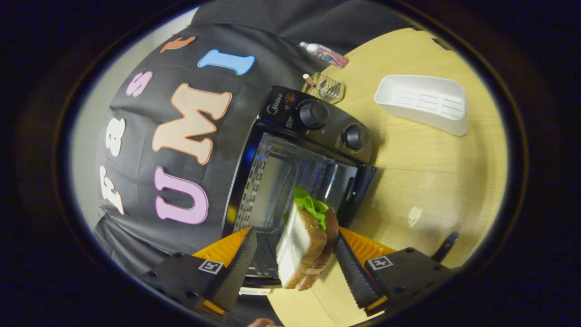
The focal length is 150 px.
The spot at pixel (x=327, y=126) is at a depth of 16 cm.
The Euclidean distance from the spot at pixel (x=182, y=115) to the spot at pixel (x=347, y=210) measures 75 cm.
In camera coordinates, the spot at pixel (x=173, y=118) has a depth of 48 cm.
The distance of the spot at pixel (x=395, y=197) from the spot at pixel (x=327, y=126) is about 14 cm.
